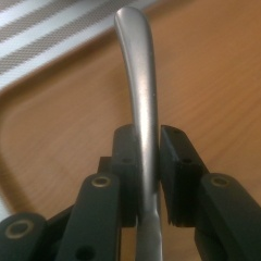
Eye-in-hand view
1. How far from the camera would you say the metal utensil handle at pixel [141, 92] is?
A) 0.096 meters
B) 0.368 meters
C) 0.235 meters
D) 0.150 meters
A
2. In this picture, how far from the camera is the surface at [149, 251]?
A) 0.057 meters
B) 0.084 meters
B
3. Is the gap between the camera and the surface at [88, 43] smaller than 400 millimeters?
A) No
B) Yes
B
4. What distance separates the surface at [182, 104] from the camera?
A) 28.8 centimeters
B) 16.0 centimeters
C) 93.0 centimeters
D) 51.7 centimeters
B
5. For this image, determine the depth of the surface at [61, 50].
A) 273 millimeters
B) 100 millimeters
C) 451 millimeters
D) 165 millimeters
D
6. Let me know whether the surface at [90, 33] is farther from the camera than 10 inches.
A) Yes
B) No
B
